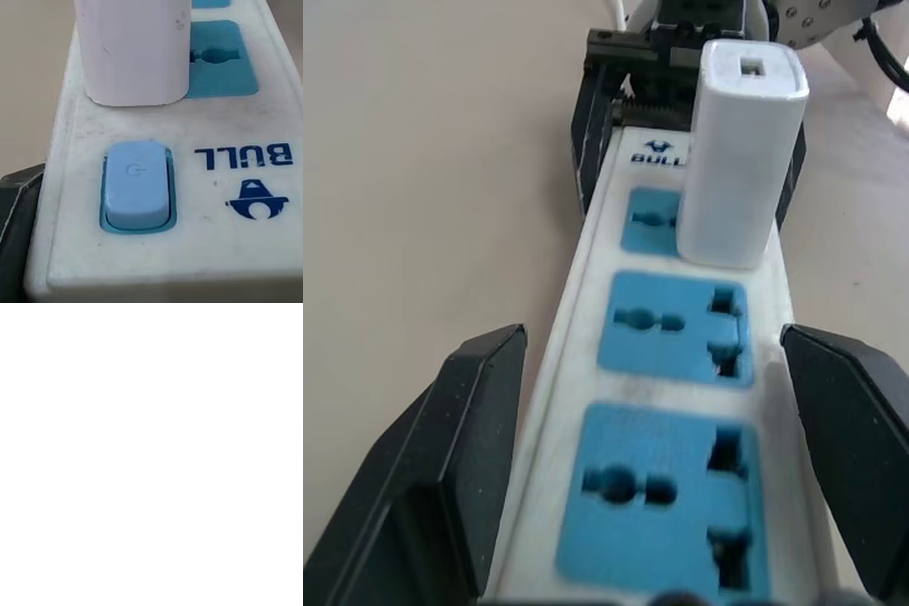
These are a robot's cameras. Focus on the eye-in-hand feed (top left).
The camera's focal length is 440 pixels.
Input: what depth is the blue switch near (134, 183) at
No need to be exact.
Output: Maybe 0.07 m.
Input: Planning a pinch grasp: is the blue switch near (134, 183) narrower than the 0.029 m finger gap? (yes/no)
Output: yes
